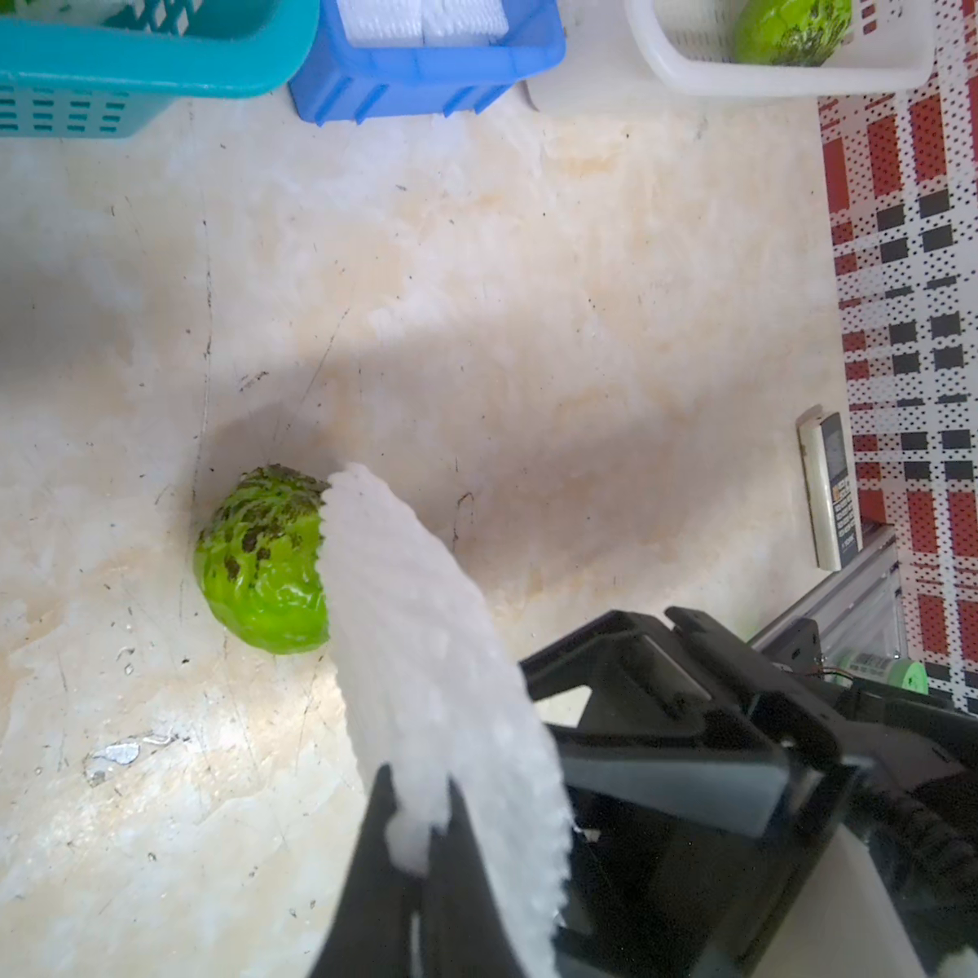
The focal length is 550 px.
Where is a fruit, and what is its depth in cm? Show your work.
Position in the image: (258, 544)
Opposite edges: (260, 469), (261, 648)
Size in pixels = √((261 − 260)² + (648 − 469)²) = 179 px
Physical size ≈ 6.7 cm
Distance = focal length × physical size ÷ size in pixels = 550 × 6.7 ÷ 179 = 20.6 cm
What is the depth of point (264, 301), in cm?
25.8
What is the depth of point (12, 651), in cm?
21.1
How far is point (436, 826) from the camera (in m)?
0.08
